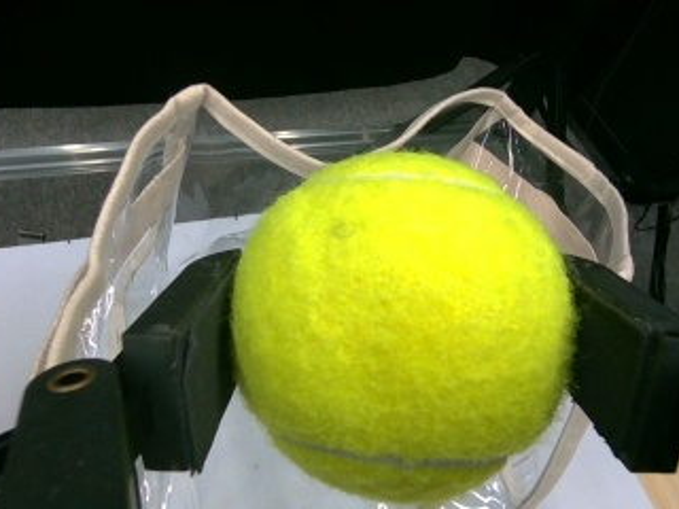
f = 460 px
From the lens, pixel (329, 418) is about 7 centimetres away.
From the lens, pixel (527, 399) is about 7 centimetres away.
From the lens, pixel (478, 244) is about 7 centimetres away.
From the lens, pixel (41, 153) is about 122 centimetres away.
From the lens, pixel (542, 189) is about 30 centimetres away.
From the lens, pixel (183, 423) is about 7 centimetres away.
